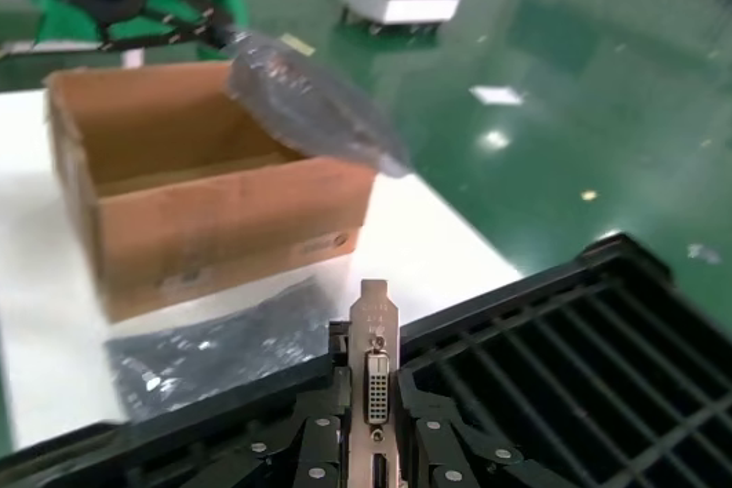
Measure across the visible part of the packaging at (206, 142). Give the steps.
Physical span ≈ 28.8 cm
Endpoints: (184, 64), (247, 280)
Span in pixels = √((247 − 184)² + (280 − 64)²) = 225 px
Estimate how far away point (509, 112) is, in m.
2.739
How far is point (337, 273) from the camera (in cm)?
66.9
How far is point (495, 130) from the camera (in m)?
2.558
